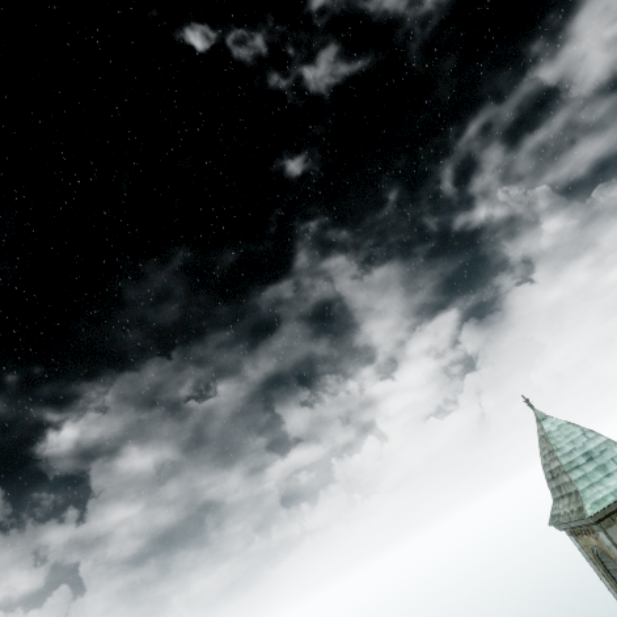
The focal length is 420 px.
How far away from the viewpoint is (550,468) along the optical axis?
2710cm

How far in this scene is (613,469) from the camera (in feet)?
80.9

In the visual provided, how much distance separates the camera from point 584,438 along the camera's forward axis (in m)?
26.1

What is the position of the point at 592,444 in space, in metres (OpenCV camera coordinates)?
(16.51, 7.55, 25.74)

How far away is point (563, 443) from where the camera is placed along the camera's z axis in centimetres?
2625

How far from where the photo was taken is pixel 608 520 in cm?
2332

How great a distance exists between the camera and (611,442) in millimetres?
25608

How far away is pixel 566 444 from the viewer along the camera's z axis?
85.8 feet

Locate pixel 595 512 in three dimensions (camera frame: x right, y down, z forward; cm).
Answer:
(1470, 1010, 2306)

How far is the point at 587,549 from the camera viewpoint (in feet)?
85.3

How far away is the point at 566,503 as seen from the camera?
25903 mm
